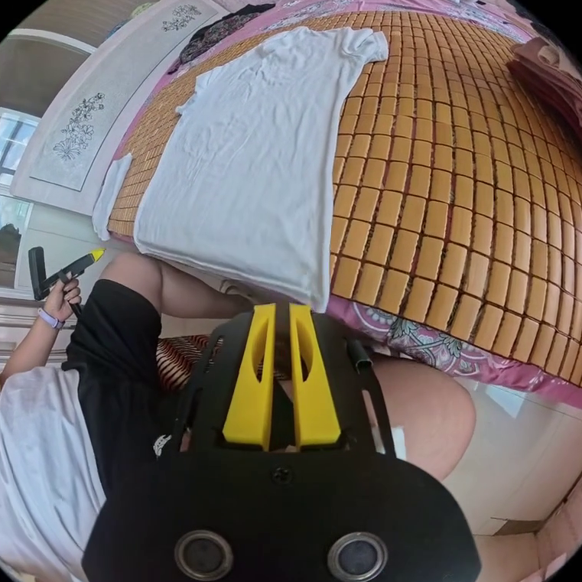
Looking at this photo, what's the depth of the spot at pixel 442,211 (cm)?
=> 15.7 centimetres or so.
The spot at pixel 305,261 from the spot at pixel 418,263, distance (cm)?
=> Close to 10.5 centimetres.
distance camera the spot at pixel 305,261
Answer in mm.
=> The spot at pixel 305,261 sits about 211 millimetres away.
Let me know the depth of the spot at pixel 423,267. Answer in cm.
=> That's 16.1 centimetres.
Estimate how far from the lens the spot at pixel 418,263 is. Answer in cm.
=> Depth: 16.3 centimetres.
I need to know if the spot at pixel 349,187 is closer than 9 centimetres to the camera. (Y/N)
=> N.
